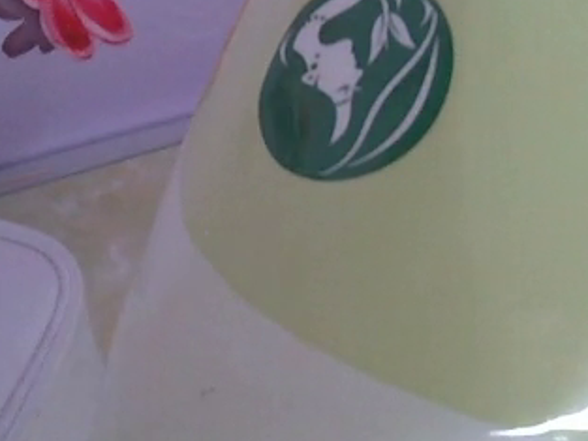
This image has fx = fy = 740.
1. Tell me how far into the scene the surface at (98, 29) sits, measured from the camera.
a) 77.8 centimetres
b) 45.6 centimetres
b)
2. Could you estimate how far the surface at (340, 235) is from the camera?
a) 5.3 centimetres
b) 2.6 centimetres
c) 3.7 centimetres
a)
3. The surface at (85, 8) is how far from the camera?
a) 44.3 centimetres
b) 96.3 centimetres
a)
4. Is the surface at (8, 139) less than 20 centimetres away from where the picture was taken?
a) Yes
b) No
b)
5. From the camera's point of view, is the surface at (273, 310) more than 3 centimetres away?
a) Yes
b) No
a)
